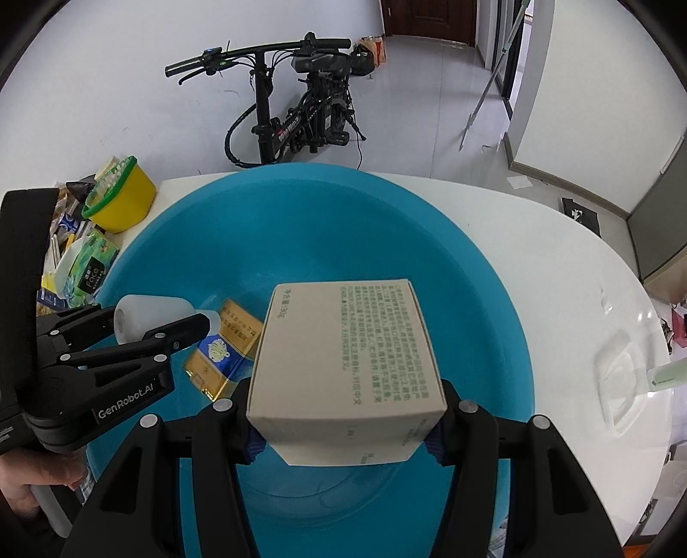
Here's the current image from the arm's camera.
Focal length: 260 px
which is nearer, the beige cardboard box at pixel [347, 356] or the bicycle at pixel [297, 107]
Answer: the beige cardboard box
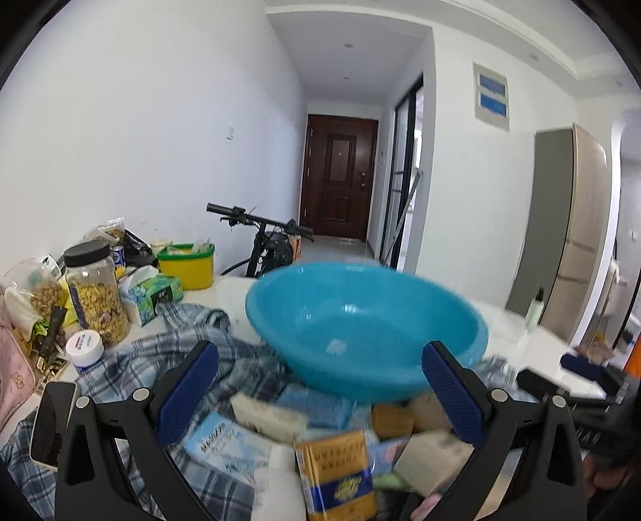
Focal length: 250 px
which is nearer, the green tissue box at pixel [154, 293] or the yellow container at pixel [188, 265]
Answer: the green tissue box
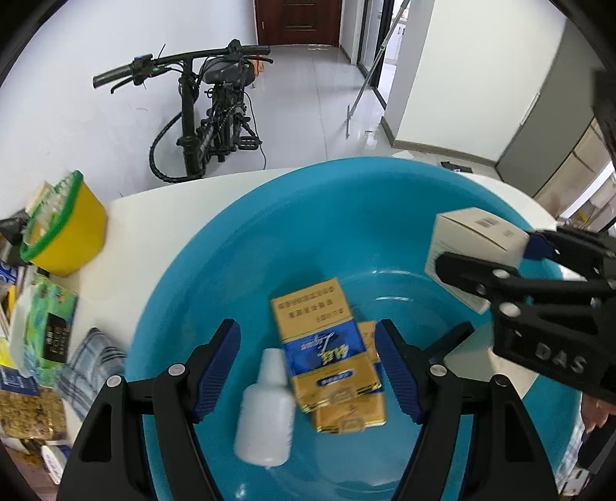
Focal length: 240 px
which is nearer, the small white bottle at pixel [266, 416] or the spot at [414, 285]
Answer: the small white bottle at pixel [266, 416]
